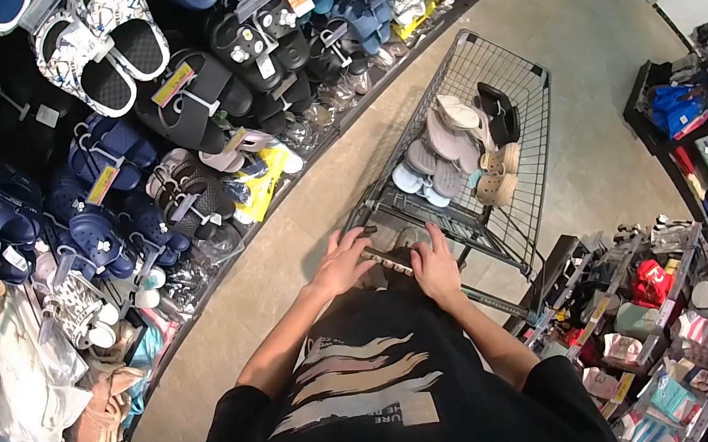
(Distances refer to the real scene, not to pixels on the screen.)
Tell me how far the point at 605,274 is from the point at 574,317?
25.6 centimetres

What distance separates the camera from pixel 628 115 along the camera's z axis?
1.590 metres

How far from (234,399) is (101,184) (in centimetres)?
51.8

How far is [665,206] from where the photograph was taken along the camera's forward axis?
1515mm

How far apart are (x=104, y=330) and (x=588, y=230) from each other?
7.931 ft

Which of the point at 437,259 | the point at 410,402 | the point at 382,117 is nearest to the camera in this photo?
the point at 410,402

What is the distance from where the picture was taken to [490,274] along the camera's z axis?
1.554 metres

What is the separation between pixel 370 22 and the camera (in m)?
1.048

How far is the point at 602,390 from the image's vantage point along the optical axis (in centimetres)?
67.7

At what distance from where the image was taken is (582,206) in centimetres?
157.5

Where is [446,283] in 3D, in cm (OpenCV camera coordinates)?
(18.1, 12.2, 59.7)

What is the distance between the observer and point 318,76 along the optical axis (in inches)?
44.58

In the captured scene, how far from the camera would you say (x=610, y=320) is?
94.4 centimetres

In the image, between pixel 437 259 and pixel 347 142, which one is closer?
pixel 437 259

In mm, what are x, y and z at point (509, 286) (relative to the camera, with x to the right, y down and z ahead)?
(834, 351, 1536)

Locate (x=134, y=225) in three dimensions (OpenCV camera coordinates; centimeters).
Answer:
(-85.2, 0.9, 101.2)

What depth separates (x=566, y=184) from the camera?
1643 mm

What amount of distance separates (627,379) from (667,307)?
26.0 centimetres

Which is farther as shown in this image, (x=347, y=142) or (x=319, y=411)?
(x=347, y=142)

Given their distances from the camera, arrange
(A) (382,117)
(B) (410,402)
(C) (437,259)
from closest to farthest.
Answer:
(B) (410,402) → (C) (437,259) → (A) (382,117)

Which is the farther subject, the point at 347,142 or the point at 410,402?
the point at 347,142

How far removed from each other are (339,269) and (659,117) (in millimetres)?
2252

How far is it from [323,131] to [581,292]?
5.022 feet
